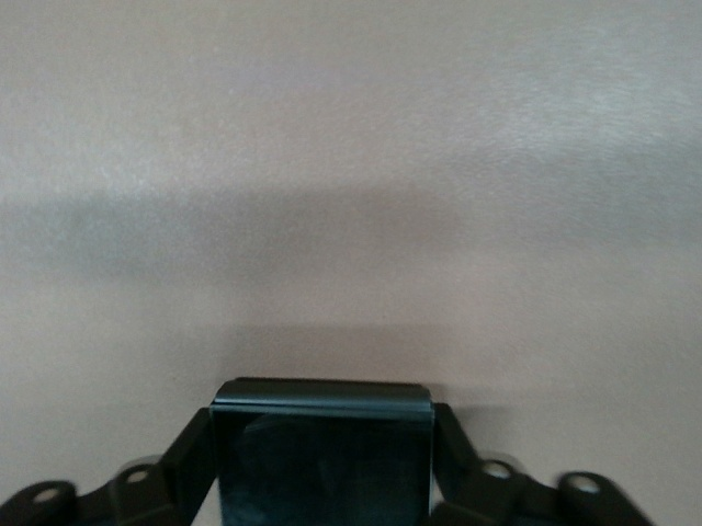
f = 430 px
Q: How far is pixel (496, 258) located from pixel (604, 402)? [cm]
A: 6.1
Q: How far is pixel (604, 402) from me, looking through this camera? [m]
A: 0.138
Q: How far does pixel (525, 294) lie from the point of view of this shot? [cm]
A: 13.4
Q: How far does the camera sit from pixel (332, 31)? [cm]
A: 12.5
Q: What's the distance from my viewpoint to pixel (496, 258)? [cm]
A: 13.3
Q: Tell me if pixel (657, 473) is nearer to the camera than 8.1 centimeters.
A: No
